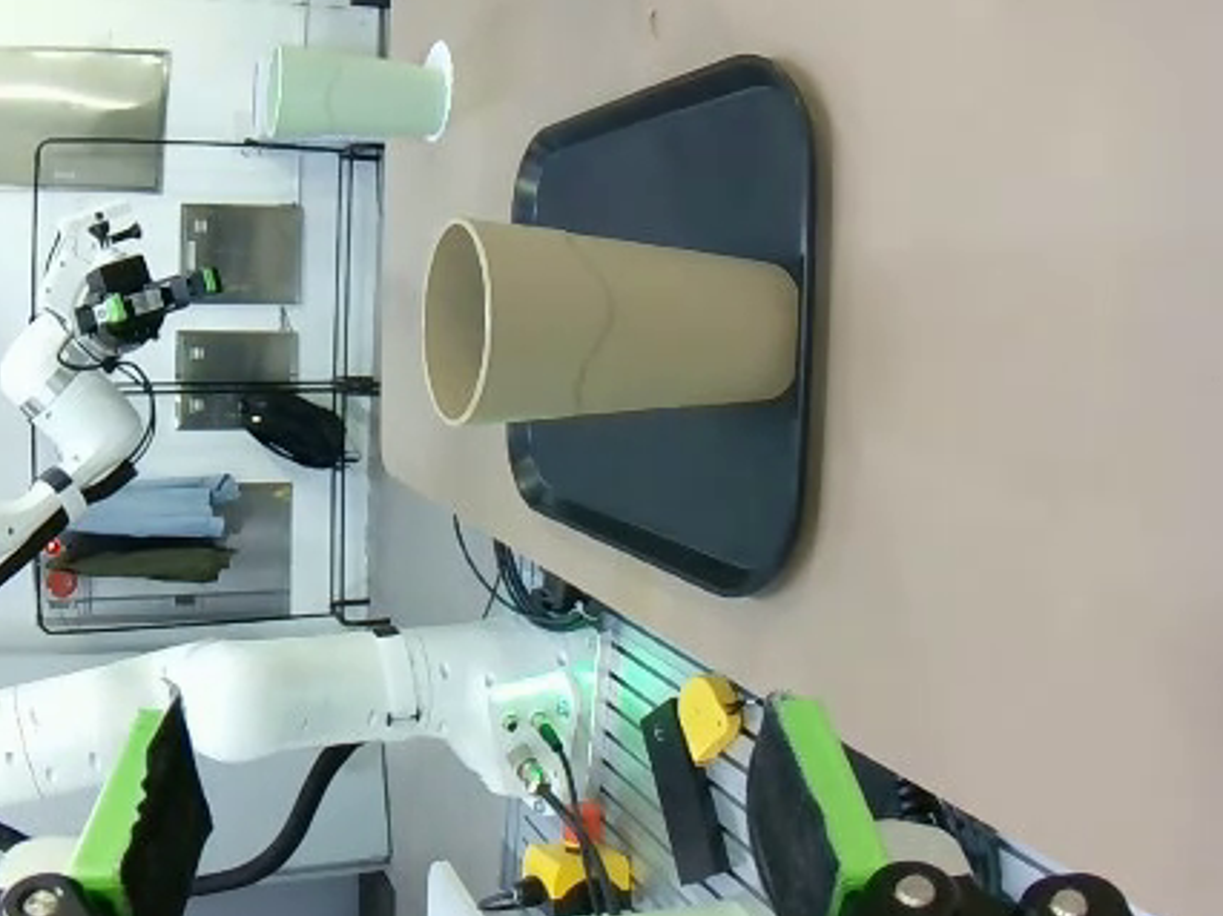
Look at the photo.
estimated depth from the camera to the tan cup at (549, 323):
0.397 metres
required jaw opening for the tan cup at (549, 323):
0.071 metres
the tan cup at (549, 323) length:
0.168 metres
